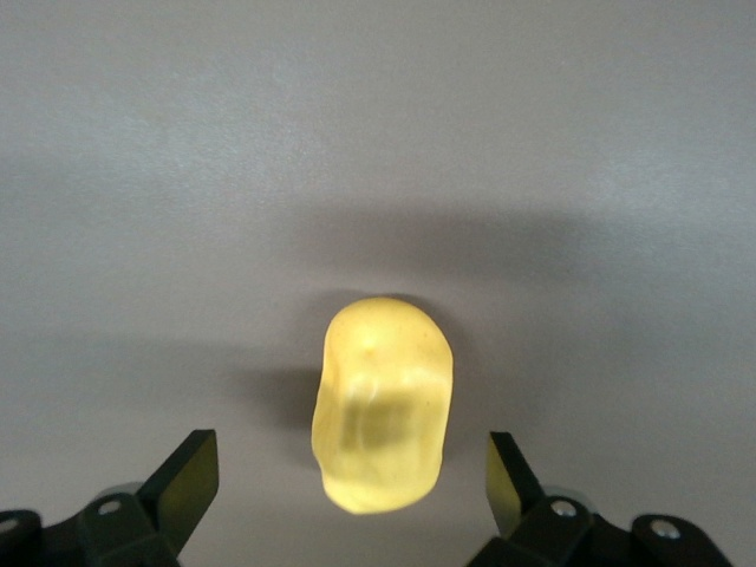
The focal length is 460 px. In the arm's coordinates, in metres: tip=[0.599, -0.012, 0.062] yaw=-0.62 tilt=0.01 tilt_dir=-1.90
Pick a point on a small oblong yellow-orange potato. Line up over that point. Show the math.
Small oblong yellow-orange potato: at (384, 395)
Spot straight below the gripper: (354, 453)
Gap right in the image: about 0.012 m
Gap up in the image: about 0.022 m
Image right, in the arm's axes = (cos(yaw), sin(yaw)) = (cos(-0.62), sin(-0.62)) = (0.814, -0.581)
Image up, in the arm's axes = (-sin(yaw), cos(yaw)) = (0.581, 0.814)
Move = gap right * image right + gap up * image up = 0.012 * (0.814, -0.581) + 0.022 * (0.581, 0.814) = (0.023, 0.011) m
Goal = tip + move = (0.599, -0.012) + (0.023, 0.011) = (0.622, -0.001) m
Distance to move = sqrt(0.023^2 + 0.011^2) = 0.025 m
Lined up already (within 0.02 m)? 0.025 >= 0.02, so no
